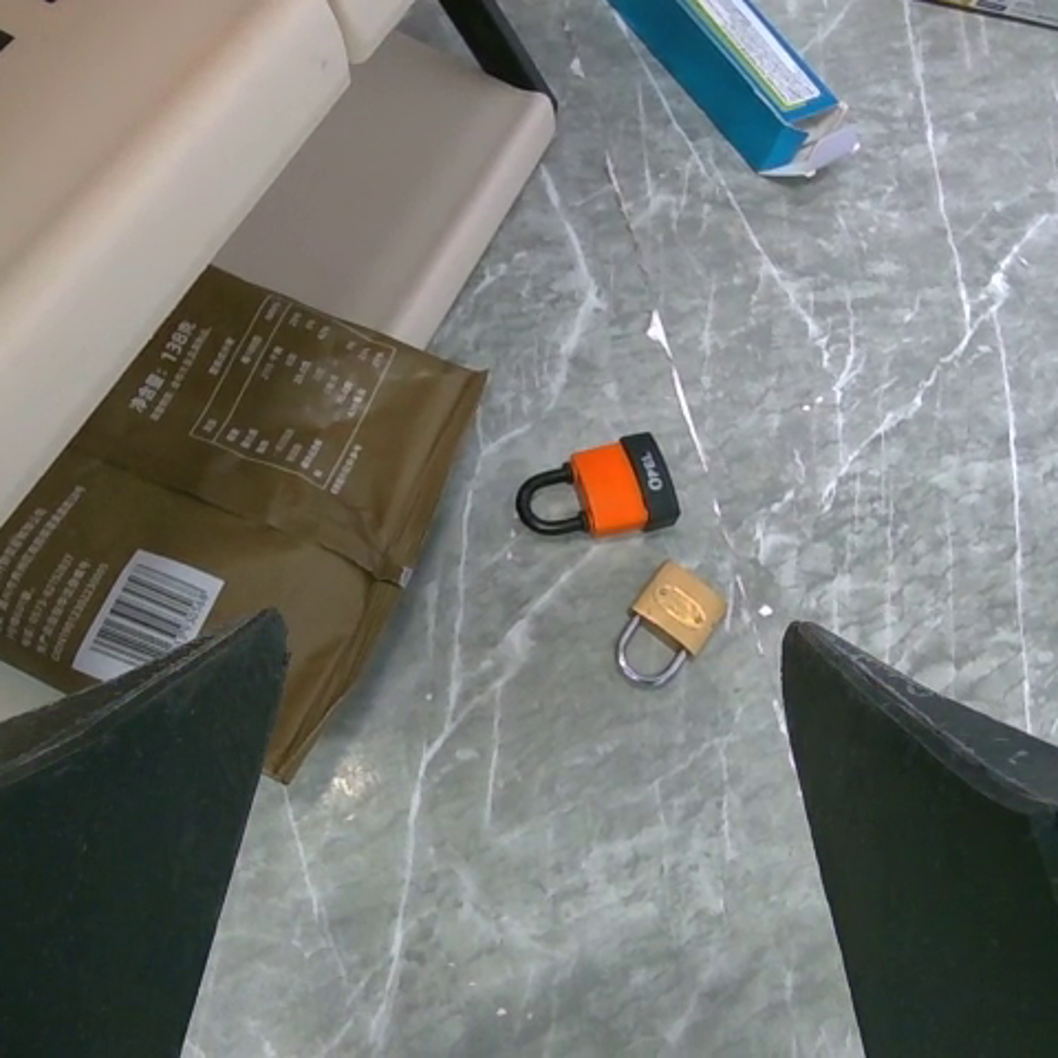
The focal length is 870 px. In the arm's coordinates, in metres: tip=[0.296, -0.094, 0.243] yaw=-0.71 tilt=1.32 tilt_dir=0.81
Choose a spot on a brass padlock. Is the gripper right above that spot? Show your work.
Brass padlock: at (671, 618)
Going straight down, the gripper lands at: (440, 809)
Gap right in the picture ≈ 0.097 m
Gap up in the picture ≈ 0.087 m
Picture right, in the arm's axes = (cos(yaw), sin(yaw)) = (cos(-0.71), sin(-0.71)) = (0.758, -0.652)
Picture up, in the arm's axes = (-sin(yaw), cos(yaw)) = (0.652, 0.758)
Move = gap right * picture right + gap up * picture up = 0.097 * (0.758, -0.652) + 0.087 * (0.652, 0.758) = (0.130, 0.003) m
Goal = tip + move = (0.296, -0.094) + (0.130, 0.003) = (0.426, -0.091) m
Length of the move = sqrt(0.130^2 + 0.003^2) = 0.130 m
Lined up (within 0.02 m)? 0.130 >= 0.02, so no
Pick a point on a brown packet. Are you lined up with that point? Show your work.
Brown packet: at (239, 463)
Going straight down, the gripper lands at: (440, 809)
Gap right in the picture ≈ -0.093 m
Gap up in the picture ≈ 0.122 m
Picture right, in the arm's axes = (cos(yaw), sin(yaw)) = (cos(-0.71), sin(-0.71)) = (0.758, -0.652)
Picture up, in the arm's axes = (-sin(yaw), cos(yaw)) = (0.652, 0.758)
Move = gap right * picture right + gap up * picture up = -0.093 * (0.758, -0.652) + 0.122 * (0.652, 0.758) = (0.009, 0.153) m
Goal = tip + move = (0.296, -0.094) + (0.009, 0.153) = (0.305, 0.059) m
Length of the move = sqrt(0.009^2 + 0.153^2) = 0.153 m
Lined up (within 0.02 m)? 0.153 >= 0.02, so no
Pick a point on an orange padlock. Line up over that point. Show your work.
Orange padlock: at (613, 486)
Going straight down, the gripper lands at: (440, 809)
Gap right in the picture ≈ 0.067 m
Gap up in the picture ≈ 0.145 m
Picture right, in the arm's axes = (cos(yaw), sin(yaw)) = (cos(-0.71), sin(-0.71)) = (0.758, -0.652)
Picture up, in the arm's axes = (-sin(yaw), cos(yaw)) = (0.652, 0.758)
Move = gap right * picture right + gap up * picture up = 0.067 * (0.758, -0.652) + 0.145 * (0.652, 0.758) = (0.145, 0.066) m
Goal = tip + move = (0.296, -0.094) + (0.145, 0.066) = (0.441, -0.028) m
Length of the move = sqrt(0.145^2 + 0.066^2) = 0.159 m
Already lined up (within 0.02 m)? 0.159 >= 0.02, so no
